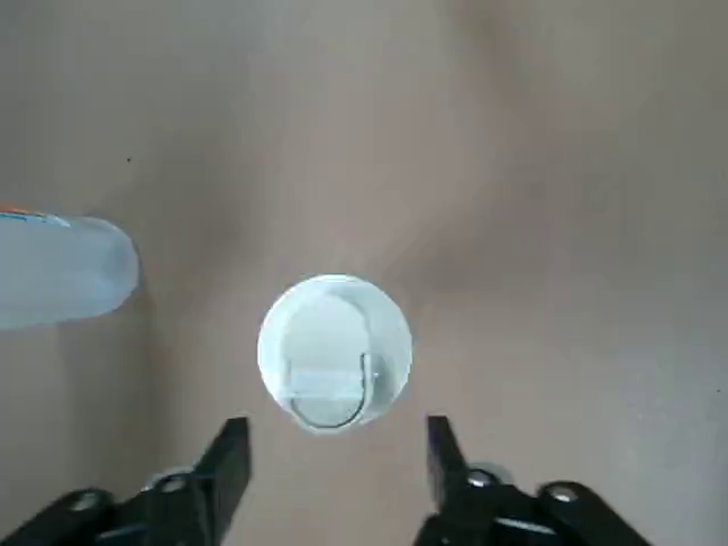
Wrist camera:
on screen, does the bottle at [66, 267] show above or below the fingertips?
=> above
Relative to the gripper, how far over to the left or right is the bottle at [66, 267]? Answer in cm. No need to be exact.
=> left: 20
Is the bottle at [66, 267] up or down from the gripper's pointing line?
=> up
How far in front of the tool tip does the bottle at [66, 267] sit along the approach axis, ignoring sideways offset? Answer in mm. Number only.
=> 161
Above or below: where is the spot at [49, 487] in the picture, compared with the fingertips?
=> below
